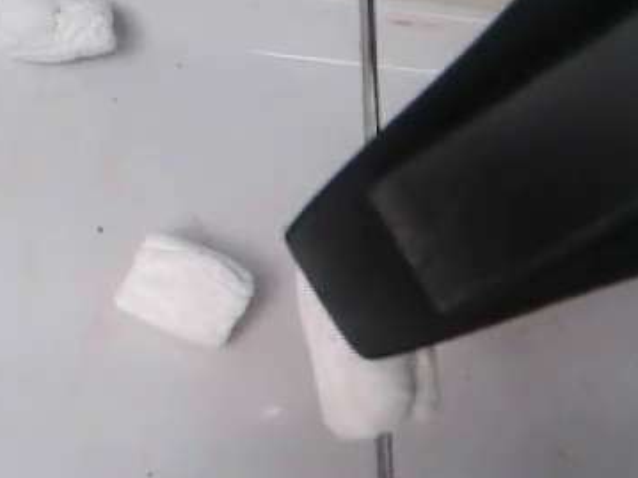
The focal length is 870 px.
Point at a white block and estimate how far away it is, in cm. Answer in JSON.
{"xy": [187, 290], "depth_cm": 20.0}
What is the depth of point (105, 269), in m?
0.199
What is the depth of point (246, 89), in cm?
22.6
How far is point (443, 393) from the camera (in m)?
0.212
